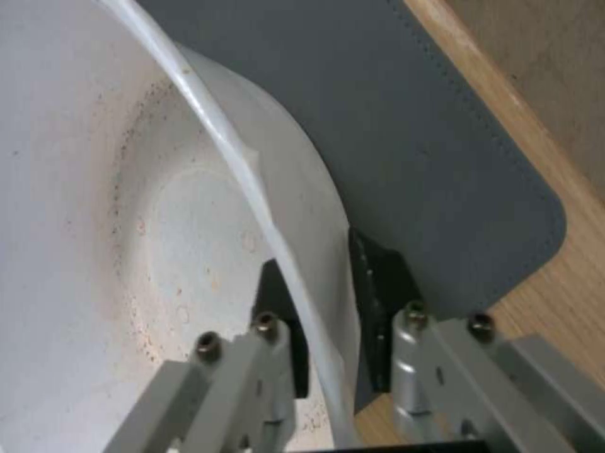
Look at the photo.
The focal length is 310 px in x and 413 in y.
Give me the depth of point (78, 81). Reply in plain English.
In this image, the depth of point (78, 81) is roughly 6.2 inches.
Say how much deeper point (364, 117) sits than point (391, 290). Reply in plain English.
In this image, point (364, 117) is behind point (391, 290) by roughly 2.2 inches.
Who is nearer to the camera, point (48, 348) or point (451, 82)? Reply in plain English.
Depth-wise, of point (48, 348) and point (451, 82), the nearer is point (451, 82).
